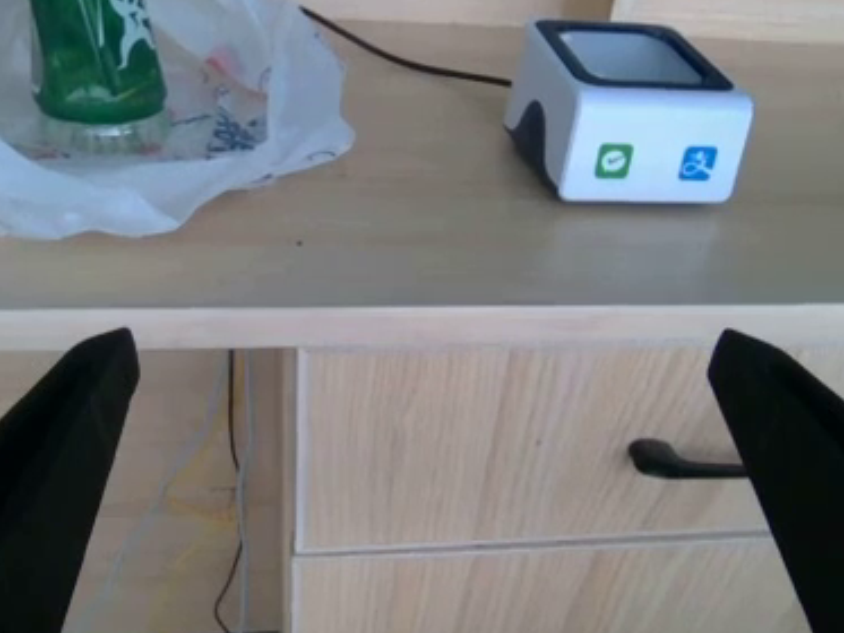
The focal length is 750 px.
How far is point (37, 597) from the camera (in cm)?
8.7
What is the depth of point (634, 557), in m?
0.426
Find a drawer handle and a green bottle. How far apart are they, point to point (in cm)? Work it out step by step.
Drawer handle: at (659, 462), depth ≈ 36.5 cm
Green bottle: at (100, 93), depth ≈ 37.9 cm
Gap in the image plane ≈ 33.6 cm
Depth gap = 37.9 - 36.5 = 1.4 cm
Distance = sqrt(gap in the image plane^2 + depth gap^2) = sqrt(33.6^2 + 1.4^2) = 33.6 cm
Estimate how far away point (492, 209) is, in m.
0.360
